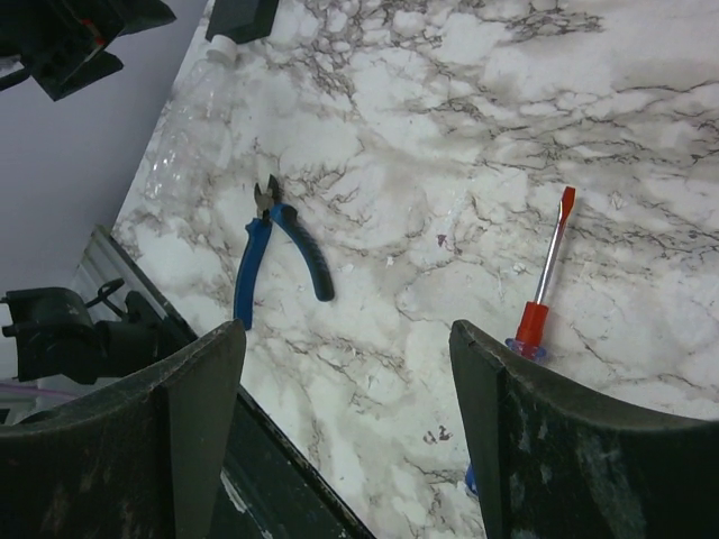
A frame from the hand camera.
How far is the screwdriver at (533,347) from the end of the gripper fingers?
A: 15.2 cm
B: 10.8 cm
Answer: A
